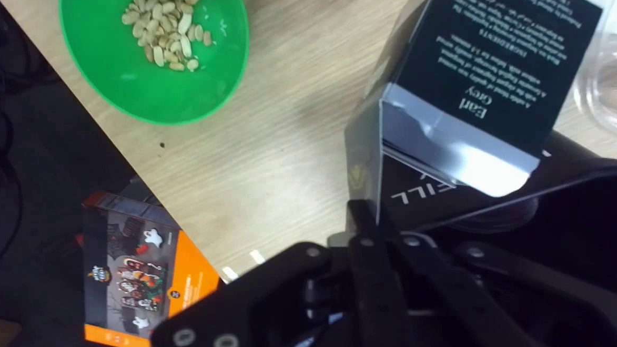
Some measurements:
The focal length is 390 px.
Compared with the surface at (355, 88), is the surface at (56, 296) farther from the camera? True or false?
True

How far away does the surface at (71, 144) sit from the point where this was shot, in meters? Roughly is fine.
1.27

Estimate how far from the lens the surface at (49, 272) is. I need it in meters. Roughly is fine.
1.54

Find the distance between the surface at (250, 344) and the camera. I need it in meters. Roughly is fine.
0.09

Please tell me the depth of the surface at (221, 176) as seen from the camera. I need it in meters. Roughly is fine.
0.44

